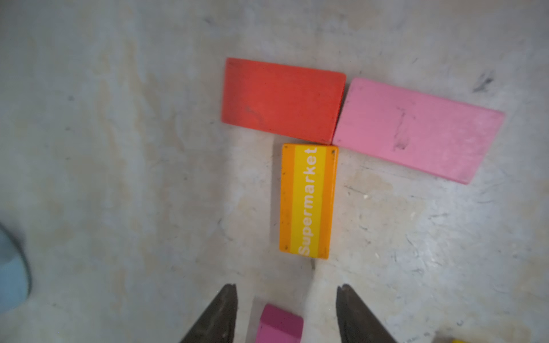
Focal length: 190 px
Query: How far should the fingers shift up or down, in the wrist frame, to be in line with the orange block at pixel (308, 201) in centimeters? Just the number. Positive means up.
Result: +3.7
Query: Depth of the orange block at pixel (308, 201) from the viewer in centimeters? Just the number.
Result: 9.4
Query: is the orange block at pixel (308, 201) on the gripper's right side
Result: Yes.
